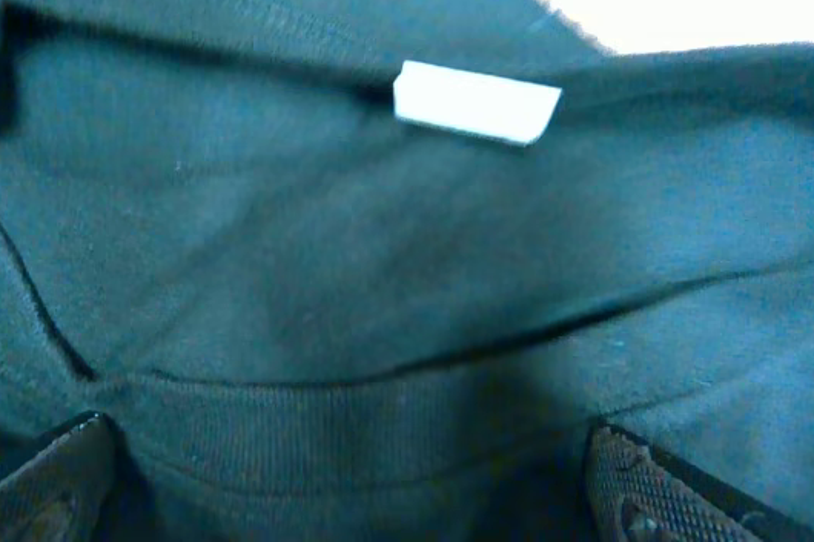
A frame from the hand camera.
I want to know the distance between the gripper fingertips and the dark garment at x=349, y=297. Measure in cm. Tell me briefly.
The gap is 3.4 centimeters.

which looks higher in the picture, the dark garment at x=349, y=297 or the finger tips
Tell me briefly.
The dark garment at x=349, y=297 is higher in the picture.

